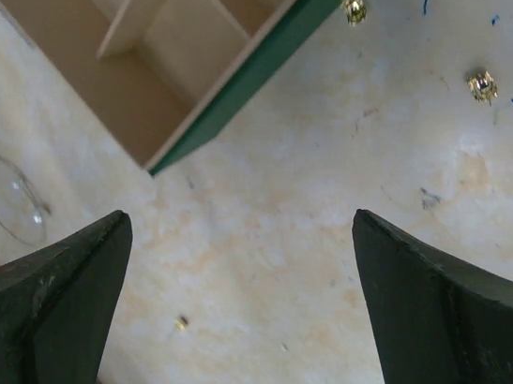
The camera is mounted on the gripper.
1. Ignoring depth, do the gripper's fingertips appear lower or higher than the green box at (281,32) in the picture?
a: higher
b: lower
b: lower
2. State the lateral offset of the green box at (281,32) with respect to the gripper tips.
right 0.016 meters
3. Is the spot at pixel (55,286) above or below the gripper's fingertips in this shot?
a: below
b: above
a: below
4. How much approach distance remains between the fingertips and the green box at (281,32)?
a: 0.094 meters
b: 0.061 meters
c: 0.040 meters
b: 0.061 meters
